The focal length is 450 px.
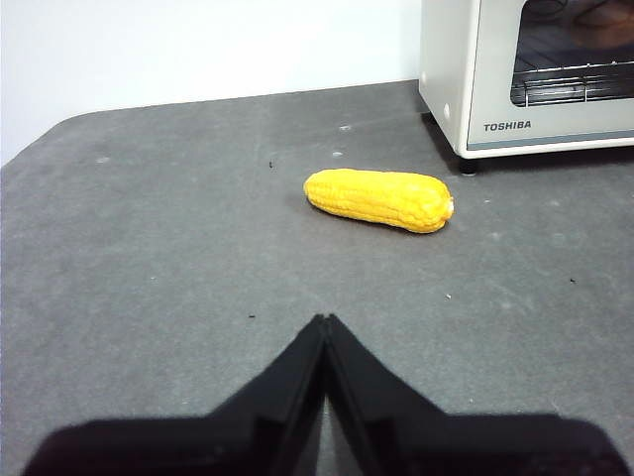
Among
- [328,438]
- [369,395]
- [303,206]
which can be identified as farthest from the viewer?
[303,206]

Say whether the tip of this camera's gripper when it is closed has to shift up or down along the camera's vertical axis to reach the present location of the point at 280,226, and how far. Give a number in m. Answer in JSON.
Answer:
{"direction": "up", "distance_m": 0.040}

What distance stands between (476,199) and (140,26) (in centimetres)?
54.6

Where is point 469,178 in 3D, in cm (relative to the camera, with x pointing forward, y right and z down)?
(43.4, 13.9, -5.8)

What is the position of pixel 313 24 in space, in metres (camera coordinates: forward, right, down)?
(0.668, -0.016, -0.317)

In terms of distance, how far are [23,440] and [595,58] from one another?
1.553 ft

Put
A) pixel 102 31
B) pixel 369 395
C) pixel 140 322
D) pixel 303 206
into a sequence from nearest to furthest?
1. pixel 369 395
2. pixel 140 322
3. pixel 303 206
4. pixel 102 31

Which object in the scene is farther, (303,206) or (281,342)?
(303,206)

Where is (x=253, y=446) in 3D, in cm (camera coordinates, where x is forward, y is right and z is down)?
(5.4, -0.8, 2.5)

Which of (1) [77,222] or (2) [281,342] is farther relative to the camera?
(1) [77,222]

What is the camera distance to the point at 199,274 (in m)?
0.344

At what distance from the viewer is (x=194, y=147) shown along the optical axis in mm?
560

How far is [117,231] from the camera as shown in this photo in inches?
15.98

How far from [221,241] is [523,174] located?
28.8 cm

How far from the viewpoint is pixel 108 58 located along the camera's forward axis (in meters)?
0.673

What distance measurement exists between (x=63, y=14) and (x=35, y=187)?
0.985 feet

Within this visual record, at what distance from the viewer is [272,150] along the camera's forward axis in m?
0.531

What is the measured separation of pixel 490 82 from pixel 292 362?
13.71 inches

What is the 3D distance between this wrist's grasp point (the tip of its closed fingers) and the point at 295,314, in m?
0.178

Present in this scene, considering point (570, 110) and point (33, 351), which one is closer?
point (33, 351)

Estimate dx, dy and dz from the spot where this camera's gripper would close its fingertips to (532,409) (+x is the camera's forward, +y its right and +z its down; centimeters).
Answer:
(10.5, 10.4, 5.6)

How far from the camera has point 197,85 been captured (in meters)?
0.705

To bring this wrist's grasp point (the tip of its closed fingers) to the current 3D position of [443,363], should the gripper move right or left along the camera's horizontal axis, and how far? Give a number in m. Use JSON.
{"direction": "right", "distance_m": 0.067}

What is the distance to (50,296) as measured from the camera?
33.6 centimetres

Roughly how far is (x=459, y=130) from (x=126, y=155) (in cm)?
39.5

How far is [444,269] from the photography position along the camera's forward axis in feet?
1.065

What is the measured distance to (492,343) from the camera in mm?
265
